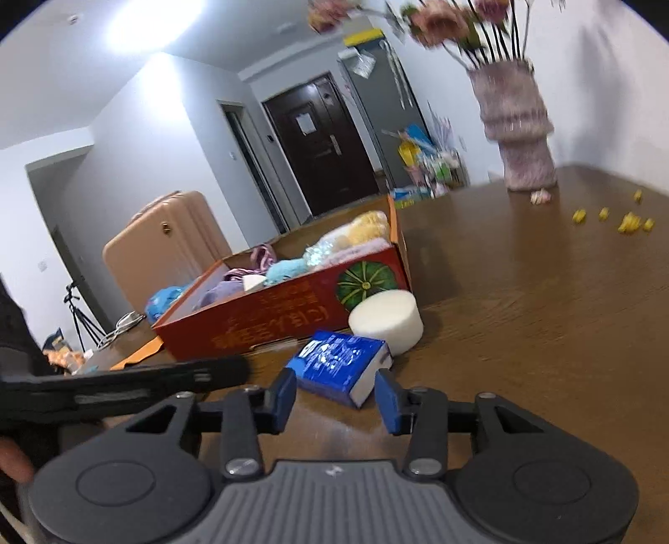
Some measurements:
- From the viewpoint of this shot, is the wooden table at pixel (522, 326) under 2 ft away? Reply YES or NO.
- YES
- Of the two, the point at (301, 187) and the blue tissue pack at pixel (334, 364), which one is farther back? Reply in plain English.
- That would be the point at (301, 187).
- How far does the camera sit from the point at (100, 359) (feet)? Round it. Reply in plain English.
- It's about 2 ft away.
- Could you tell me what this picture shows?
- A black gripper faces a brown table with a blue pack, a round white object, a red box of soft colourful items and a pink vase of flowers, in a white-walled room with a dark door.
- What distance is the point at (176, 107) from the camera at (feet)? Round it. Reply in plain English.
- The point at (176, 107) sits about 7 ft away.
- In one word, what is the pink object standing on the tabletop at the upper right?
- Vase
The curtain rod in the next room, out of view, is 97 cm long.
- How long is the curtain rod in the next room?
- The curtain rod is 97 cm long.
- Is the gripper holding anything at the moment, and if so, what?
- Nothing, it looks empty.
